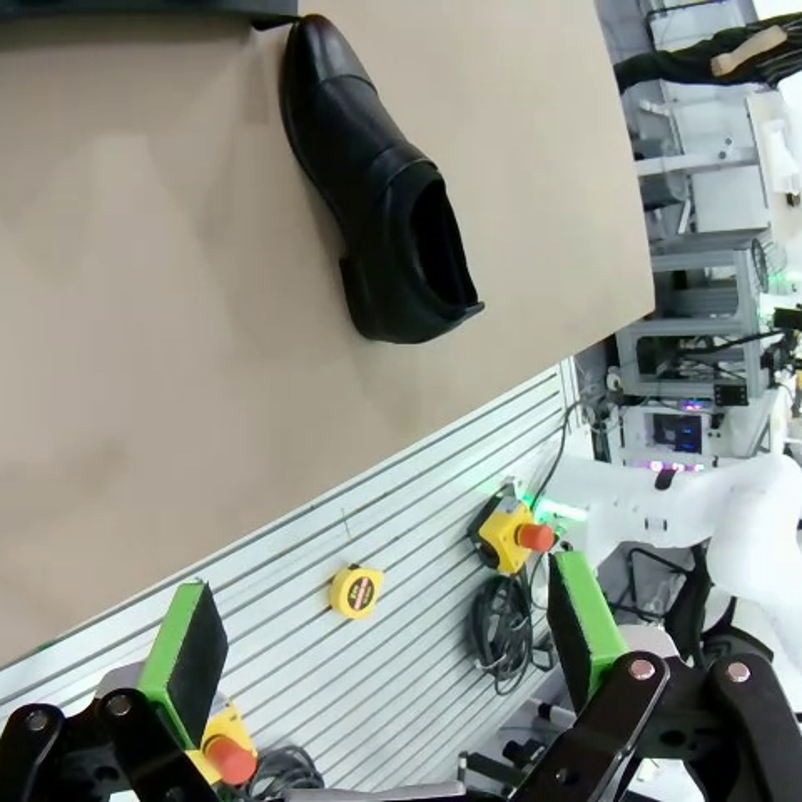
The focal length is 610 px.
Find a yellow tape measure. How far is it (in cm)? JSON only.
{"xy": [358, 590], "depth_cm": 66.3}
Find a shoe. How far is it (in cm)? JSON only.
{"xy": [380, 186], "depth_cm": 40.3}
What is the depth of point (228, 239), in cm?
40.8
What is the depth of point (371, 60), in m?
0.48
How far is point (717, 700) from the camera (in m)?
0.08
